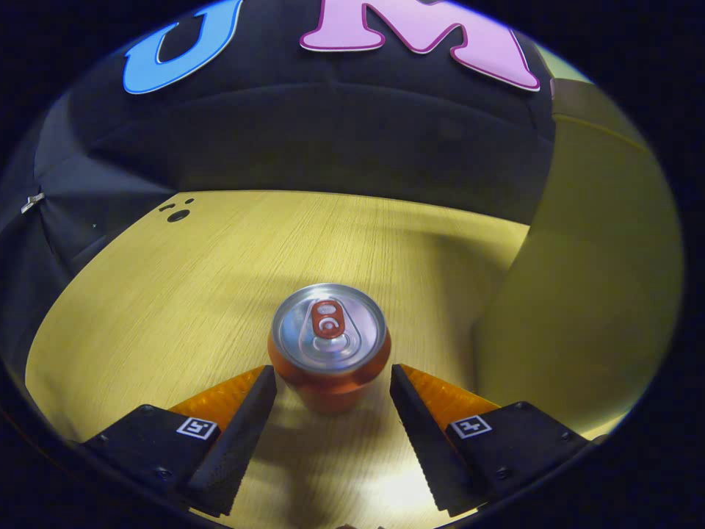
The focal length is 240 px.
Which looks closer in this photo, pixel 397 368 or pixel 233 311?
pixel 397 368

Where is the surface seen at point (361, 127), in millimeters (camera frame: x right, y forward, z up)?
(19, 301, 234)

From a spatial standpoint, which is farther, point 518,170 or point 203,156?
point 203,156

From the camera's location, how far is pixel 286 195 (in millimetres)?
440

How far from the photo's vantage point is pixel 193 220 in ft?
1.217

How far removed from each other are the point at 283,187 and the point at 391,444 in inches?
18.98

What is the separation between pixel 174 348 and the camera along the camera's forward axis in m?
0.180

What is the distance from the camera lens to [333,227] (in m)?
0.359

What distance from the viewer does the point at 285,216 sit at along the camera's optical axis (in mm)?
378

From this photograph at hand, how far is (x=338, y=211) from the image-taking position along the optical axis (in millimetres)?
397

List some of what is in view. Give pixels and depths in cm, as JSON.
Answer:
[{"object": "pop can", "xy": [330, 345], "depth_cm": 9.8}]

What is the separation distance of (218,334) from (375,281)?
7.43 inches

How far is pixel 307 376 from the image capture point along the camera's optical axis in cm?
8.9

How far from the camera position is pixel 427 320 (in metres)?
0.238

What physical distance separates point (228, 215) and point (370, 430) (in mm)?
421

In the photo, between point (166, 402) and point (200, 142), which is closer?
point (166, 402)

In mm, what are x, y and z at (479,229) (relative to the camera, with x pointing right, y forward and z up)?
(238, 394, 75)

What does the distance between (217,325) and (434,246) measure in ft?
1.021
